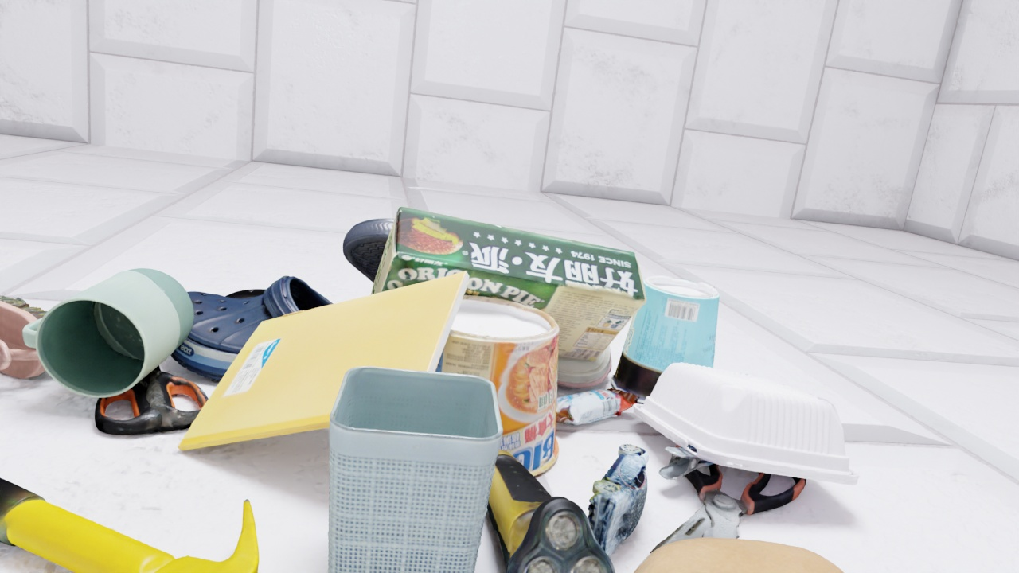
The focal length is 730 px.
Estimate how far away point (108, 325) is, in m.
0.561
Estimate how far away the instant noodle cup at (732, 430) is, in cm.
61.9
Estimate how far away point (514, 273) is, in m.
0.661
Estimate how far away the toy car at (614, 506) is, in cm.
50.1
